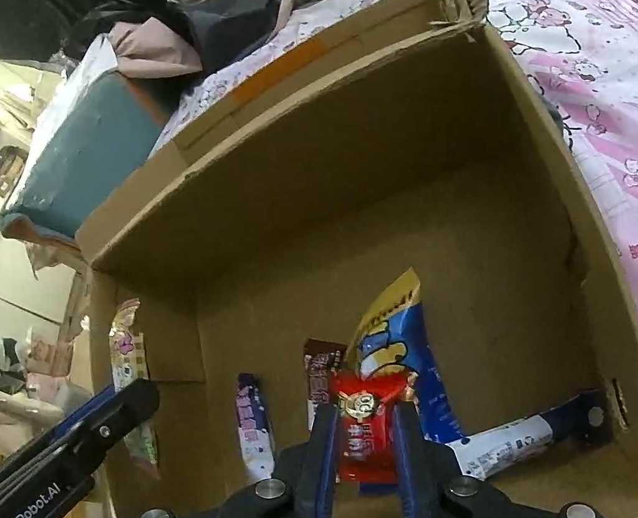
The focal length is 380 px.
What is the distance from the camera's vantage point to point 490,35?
0.121 meters

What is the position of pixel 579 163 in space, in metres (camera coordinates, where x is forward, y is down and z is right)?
(0.199, -0.068, 0.161)

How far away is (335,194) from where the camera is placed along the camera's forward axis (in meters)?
0.230

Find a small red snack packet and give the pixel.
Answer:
(366,433)

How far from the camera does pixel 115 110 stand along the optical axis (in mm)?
697

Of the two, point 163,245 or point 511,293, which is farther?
point 163,245

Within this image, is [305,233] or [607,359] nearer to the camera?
[607,359]

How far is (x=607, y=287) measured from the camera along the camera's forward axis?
95 millimetres

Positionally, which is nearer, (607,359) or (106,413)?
(607,359)

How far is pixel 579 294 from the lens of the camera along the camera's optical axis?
148 millimetres

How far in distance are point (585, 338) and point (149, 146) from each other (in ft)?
2.779

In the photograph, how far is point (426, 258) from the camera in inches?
8.57

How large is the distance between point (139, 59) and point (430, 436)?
990 mm

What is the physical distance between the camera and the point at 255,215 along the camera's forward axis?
0.235 metres

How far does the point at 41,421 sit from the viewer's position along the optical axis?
3.830 feet

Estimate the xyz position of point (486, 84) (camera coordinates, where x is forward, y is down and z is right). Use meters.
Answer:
(0.149, -0.082, 0.072)

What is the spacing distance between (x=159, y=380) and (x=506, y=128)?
0.280 meters

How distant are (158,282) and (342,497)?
20.6 cm

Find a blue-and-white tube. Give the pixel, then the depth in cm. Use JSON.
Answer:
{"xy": [522, 438], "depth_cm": 13.9}
